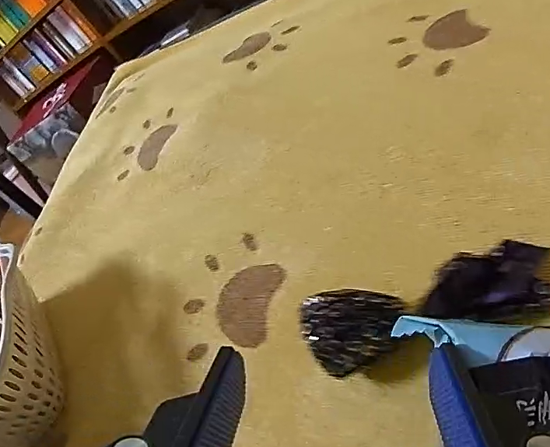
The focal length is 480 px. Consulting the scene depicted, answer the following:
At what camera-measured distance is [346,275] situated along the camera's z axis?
20.0cm

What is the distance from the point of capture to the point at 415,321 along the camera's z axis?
0.458 ft

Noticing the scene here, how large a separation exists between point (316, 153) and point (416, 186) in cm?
6.7

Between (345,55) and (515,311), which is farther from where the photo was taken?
(345,55)

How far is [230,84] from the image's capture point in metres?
0.34

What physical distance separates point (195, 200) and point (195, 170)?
0.03m

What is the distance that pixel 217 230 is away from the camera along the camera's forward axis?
0.26 m

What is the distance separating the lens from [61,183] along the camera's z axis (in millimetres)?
405

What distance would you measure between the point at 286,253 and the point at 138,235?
0.391ft

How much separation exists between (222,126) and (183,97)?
0.07 m

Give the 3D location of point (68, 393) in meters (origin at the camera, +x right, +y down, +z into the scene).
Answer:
(-0.126, 0.100, 0.256)

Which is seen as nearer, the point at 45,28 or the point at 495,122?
the point at 495,122

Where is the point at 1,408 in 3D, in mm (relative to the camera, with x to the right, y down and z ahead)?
(-144, 92, 204)

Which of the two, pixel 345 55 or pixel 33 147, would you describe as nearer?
pixel 345 55

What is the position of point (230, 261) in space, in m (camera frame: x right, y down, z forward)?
(-0.023, 0.019, 0.243)

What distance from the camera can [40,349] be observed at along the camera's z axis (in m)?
0.24

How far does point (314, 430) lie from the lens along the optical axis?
16.8cm

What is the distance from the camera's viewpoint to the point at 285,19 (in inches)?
14.69

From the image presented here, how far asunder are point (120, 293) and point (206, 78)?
18.3 centimetres

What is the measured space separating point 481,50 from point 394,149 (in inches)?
3.13

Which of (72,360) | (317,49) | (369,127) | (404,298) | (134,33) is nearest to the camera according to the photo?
(404,298)

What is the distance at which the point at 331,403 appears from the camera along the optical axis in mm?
170

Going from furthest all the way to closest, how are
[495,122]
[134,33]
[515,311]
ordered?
[134,33]
[495,122]
[515,311]
